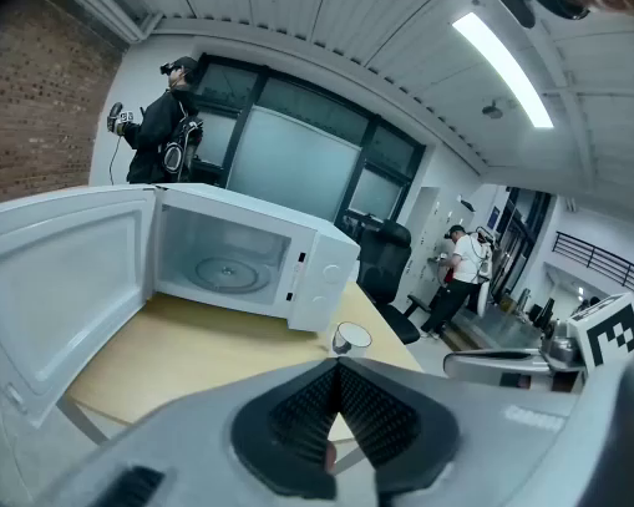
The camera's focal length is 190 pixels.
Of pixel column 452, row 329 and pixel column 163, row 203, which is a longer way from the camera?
Pixel column 452, row 329, I'd say.
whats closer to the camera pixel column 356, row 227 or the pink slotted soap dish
No pink slotted soap dish in view, so I can't say.
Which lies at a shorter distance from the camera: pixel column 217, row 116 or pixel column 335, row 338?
That's pixel column 335, row 338.
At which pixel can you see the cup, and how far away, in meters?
column 353, row 339, 0.34 m
